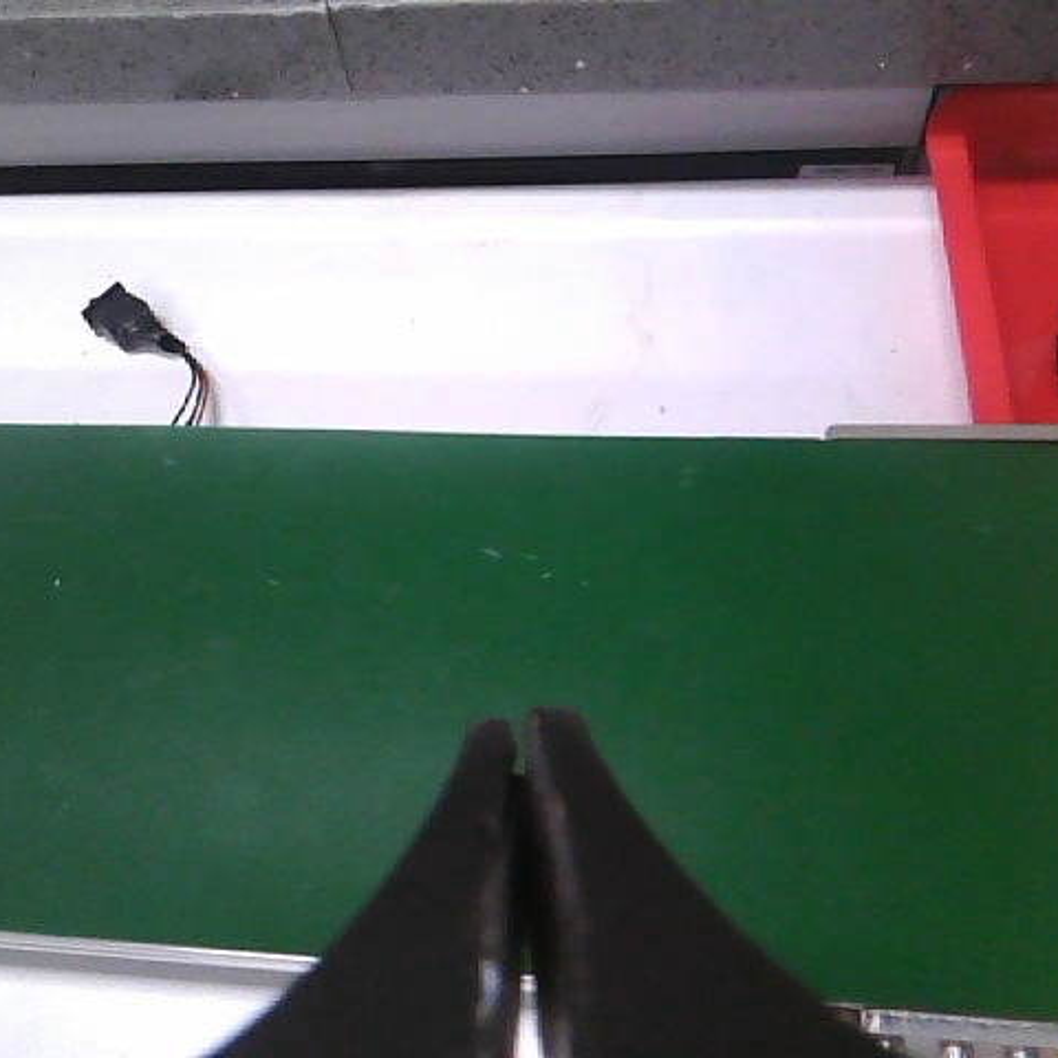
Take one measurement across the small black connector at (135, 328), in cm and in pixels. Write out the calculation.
Actual size: about 3.6 cm
Endpoints: (96, 300), (169, 353)
Apparent size = sqrt((169 - 96)^2 + (353 - 300)^2) = 90 px
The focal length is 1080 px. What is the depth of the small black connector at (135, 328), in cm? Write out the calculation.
Depth = focal length * actual size / apparent size = 1080 * 3.6 / 90 = 43.2 cm
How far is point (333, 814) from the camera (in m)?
0.27
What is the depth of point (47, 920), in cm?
26.1
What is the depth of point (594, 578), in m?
0.29
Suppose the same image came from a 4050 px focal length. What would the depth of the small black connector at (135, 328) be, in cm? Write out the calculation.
Depth = focal length * actual size / apparent size = 4050 * 3.6 / 90 = 162.0 cm
